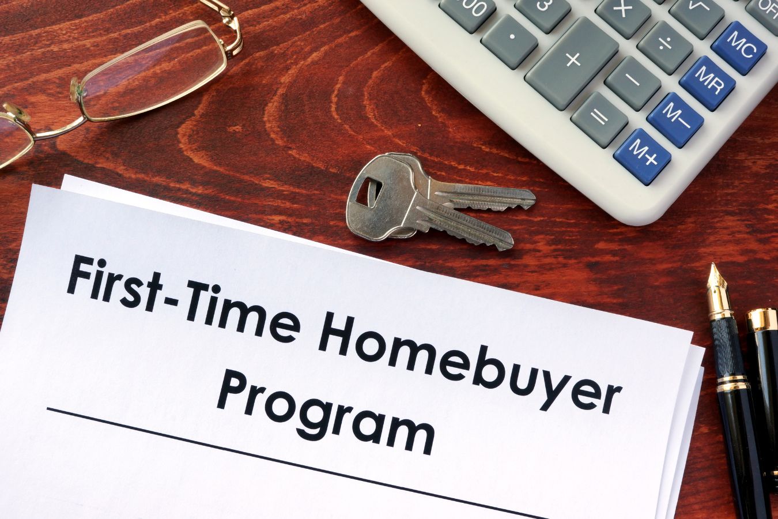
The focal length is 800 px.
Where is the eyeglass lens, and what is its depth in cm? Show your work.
Position in the image: (154, 73)
Edge pixels: (84, 106), (219, 44)
Apparent size = sqrt((219 - 84)^2 + (106 - 44)^2) = 149 px
Real size: about 4.7 cm
Distance from the camera = focal length * real size / apparent size = 800 * 4.7 / 149 = 25.2 cm
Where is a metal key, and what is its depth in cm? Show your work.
Position in the image: (456, 194)
Edge pixels: (369, 184), (533, 202)
Apparent size = sqrt((533 - 369)^2 + (202 - 184)^2) = 165 px
Real size: about 5.2 cm
Distance from the camera = focal length * real size / apparent size = 800 * 5.2 / 165 = 25.2 cm
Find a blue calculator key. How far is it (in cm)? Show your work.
Position in the image: (642, 156)
Edge pixels: (624, 140), (660, 171)
Apparent size = sqrt((660 - 624)^2 + (171 - 140)^2) = 48 px
Real size: about 1.4 cm
Distance from the camera = focal length * real size / apparent size = 800 * 1.4 / 48 = 23.3 cm
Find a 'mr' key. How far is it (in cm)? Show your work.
Position in the image: (707, 82)
Edge pixels: (691, 68), (724, 98)
Apparent size = sqrt((724 - 691)^2 + (98 - 68)^2) = 45 px
Real size: about 1.3 cm
Distance from the camera = focal length * real size / apparent size = 800 * 1.3 / 45 = 23.1 cm
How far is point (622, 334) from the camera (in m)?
0.253
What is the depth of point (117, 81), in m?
0.248
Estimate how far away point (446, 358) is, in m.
0.254
